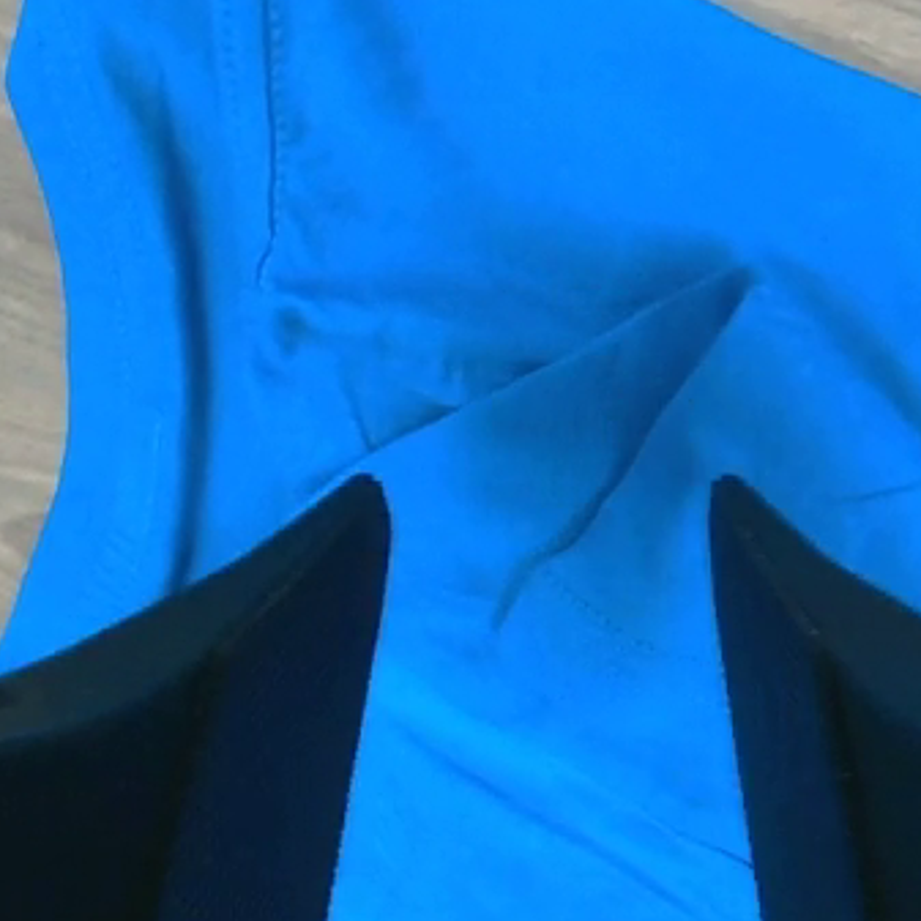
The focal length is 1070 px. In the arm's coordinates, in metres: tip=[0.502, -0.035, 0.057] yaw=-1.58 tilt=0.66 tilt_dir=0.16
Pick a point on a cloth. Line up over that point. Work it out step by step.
Cloth: at (435, 203)
Where the gripper would land: (578, 418)
Error right in the picture ~ -0.024 m
Error up in the picture ~ 0.036 m
Picture right, in the arm's axes = (cos(yaw), sin(yaw)) = (cos(-1.58), sin(-1.58)) = (-0.009, -1.000)
Picture up, in the arm's axes = (-sin(yaw), cos(yaw)) = (1.000, -0.009)
Move = error right * picture right + error up * picture up = -0.024 * (-0.009, -1.000) + 0.036 * (1.000, -0.009) = (0.036, 0.024) m
Target = tip + move = (0.502, -0.035) + (0.036, 0.024) = (0.538, -0.011) m
Length of the move = sqrt(0.036**2 + 0.024**2) = 0.043 m
Already lined up (within 0.02 m)? 0.043 >= 0.02, so no
